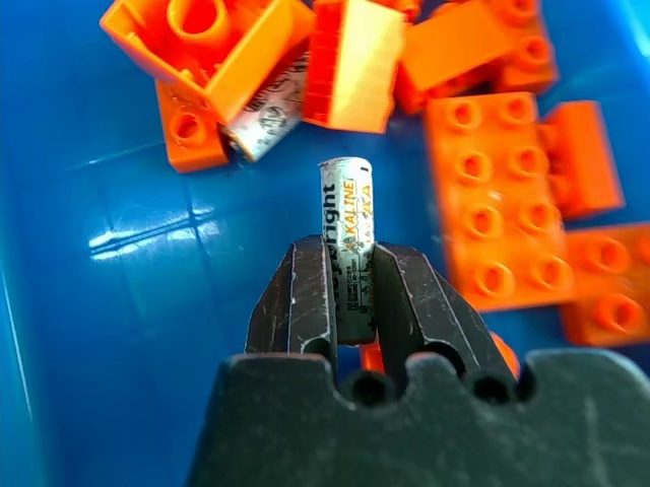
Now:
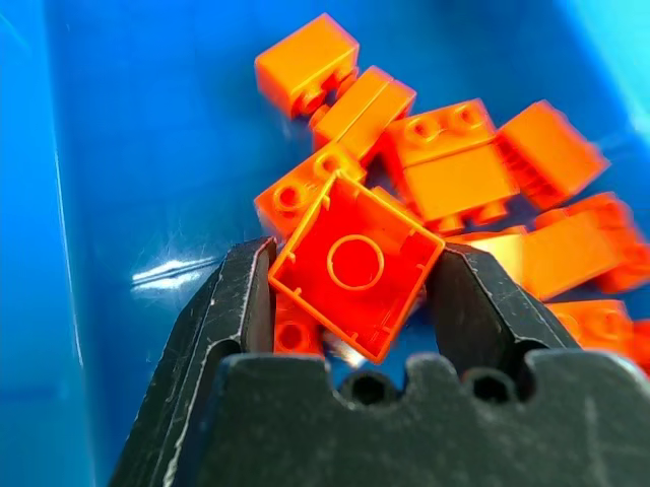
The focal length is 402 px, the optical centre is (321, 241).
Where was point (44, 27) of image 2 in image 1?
out of view
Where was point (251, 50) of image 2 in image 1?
out of view
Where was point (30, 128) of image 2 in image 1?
out of view
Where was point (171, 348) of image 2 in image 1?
on the gripper
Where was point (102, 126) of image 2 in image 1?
out of view
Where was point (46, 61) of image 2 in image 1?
out of view
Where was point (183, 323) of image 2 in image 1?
on the gripper
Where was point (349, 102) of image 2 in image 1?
out of view
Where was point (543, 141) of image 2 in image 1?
out of view
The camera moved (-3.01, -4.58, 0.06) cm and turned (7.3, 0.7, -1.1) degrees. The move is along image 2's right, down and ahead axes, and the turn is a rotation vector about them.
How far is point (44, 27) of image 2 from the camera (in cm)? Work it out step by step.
In image 1: out of view, so can't triangulate
Estimated depth ≈ 14.6 cm
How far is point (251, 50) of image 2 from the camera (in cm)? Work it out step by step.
In image 1: out of view, so can't triangulate
Estimated depth ≈ 15.3 cm
